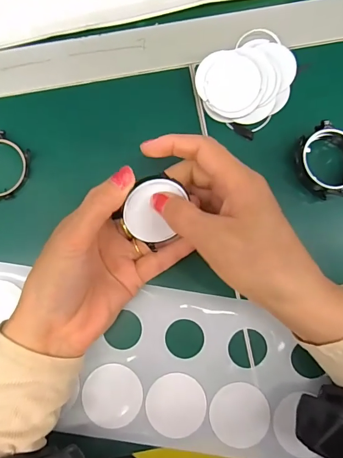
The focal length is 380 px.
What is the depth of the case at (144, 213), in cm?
24.6
